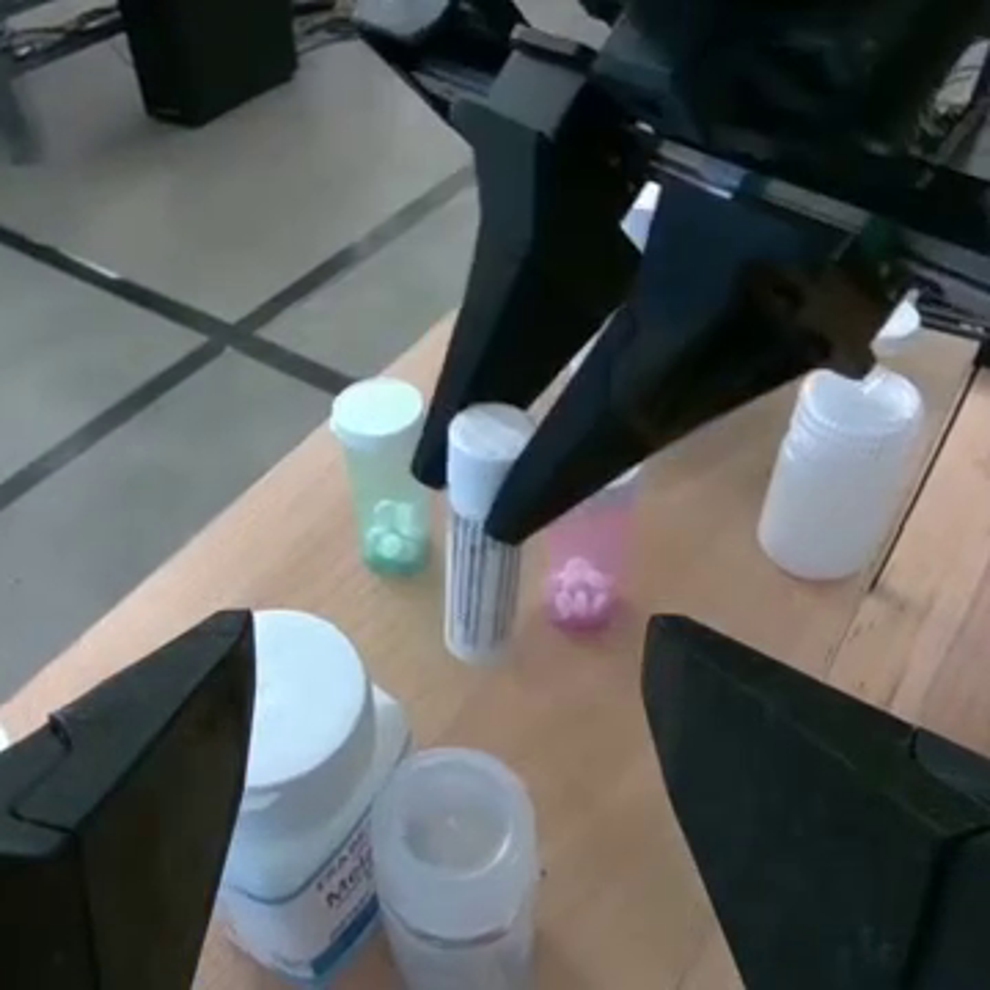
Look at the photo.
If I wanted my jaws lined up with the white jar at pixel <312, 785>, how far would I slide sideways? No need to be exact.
Laterally, the white jar at pixel <312, 785> lies away from the gripper tips by 1 inch left.
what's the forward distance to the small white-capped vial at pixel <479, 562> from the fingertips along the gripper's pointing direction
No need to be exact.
The forward offset of the small white-capped vial at pixel <479, 562> from the gripper's fingertips along the gripper's pointing direction is 4 inches.
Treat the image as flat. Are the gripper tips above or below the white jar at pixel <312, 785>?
In the image, the gripper tips are above the white jar at pixel <312, 785>.
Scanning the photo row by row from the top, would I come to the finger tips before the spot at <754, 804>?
Yes.
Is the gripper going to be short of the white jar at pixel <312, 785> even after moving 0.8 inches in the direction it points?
yes
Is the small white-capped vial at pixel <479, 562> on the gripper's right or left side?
To line up with the small white-capped vial at pixel <479, 562>, the gripper must shift right.
